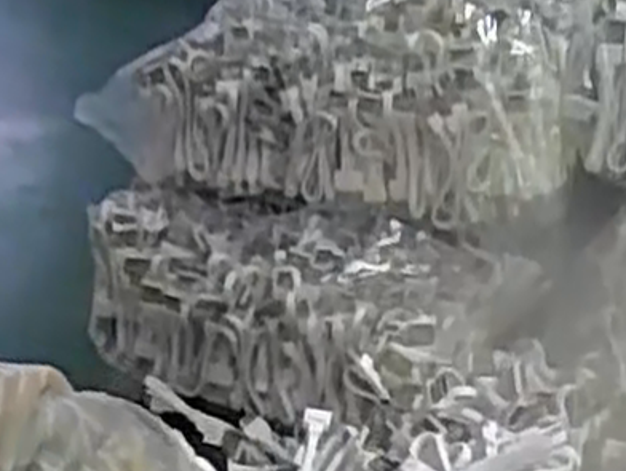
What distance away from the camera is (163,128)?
2.003 feet

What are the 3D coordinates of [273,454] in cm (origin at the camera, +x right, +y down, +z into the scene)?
(-1.9, 10.4, 56.9)

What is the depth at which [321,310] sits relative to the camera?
0.56 m

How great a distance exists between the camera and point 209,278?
22.78 inches

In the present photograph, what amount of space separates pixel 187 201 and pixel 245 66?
8.2 cm

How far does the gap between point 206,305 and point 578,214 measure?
191 millimetres

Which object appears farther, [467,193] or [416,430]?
[467,193]

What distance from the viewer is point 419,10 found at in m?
0.57

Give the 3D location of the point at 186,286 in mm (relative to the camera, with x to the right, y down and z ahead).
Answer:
(-61, 25, 580)

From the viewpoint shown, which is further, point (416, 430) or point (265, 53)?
point (265, 53)

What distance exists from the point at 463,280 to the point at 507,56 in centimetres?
10.8

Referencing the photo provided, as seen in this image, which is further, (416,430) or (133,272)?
(133,272)

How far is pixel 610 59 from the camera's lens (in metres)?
0.59

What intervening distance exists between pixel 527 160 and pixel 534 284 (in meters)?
0.07

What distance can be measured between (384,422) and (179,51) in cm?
22.5

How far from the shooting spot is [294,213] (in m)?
0.59

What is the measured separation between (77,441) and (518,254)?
32.1 cm

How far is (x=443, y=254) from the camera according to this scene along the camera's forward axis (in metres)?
0.58

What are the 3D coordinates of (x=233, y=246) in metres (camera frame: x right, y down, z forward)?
(-0.038, 0.006, 0.592)

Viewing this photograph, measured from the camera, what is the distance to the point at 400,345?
54.3cm

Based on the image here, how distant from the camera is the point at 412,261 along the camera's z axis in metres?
0.57
